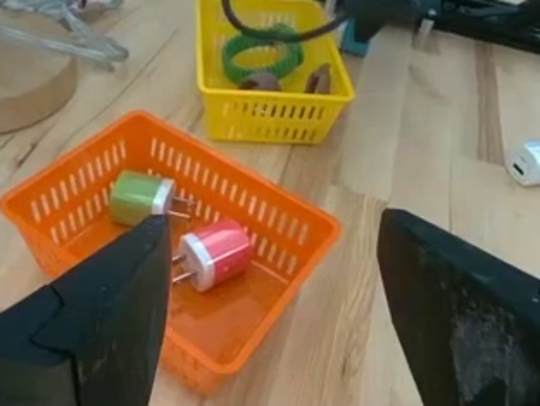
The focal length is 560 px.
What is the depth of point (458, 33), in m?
0.62
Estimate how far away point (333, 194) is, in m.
0.41
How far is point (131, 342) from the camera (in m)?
0.08
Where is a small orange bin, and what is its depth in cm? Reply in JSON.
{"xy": [221, 320], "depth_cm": 31.6}
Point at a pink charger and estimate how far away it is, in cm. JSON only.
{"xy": [214, 249], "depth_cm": 31.7}
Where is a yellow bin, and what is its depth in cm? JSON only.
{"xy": [287, 116], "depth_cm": 41.9}
